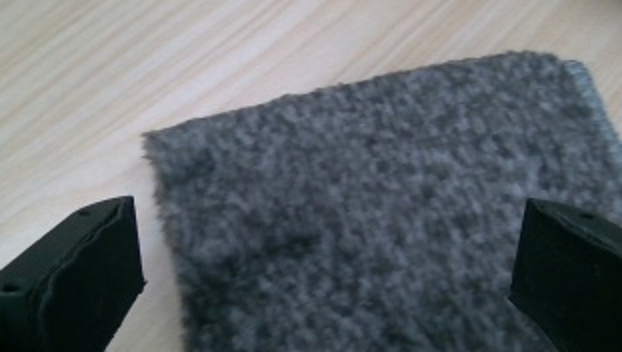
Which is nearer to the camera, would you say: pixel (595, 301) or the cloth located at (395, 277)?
Pixel (595, 301)

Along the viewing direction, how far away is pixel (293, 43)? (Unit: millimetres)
173 millimetres

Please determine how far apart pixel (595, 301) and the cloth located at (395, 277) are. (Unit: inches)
2.6 inches

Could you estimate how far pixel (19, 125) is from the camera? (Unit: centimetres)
15.0 centimetres

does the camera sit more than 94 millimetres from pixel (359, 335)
Yes

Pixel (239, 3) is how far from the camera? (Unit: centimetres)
17.9 centimetres

